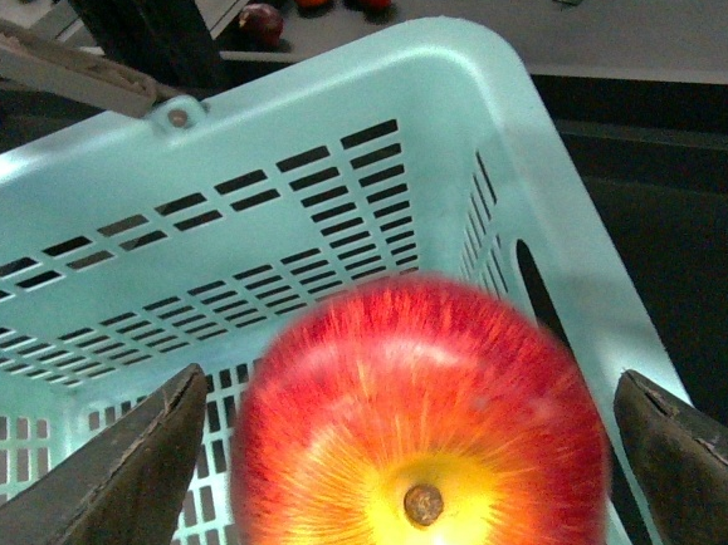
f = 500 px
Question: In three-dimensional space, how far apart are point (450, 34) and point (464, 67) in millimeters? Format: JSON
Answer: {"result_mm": 17}

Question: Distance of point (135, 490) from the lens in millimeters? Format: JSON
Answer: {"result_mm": 74}

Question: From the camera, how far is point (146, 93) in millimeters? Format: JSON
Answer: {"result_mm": 191}

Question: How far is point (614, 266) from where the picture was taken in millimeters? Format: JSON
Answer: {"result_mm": 145}

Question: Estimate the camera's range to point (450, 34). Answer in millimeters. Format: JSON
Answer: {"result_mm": 196}

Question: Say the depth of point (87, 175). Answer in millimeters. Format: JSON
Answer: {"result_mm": 213}

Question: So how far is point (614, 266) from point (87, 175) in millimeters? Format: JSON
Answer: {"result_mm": 207}

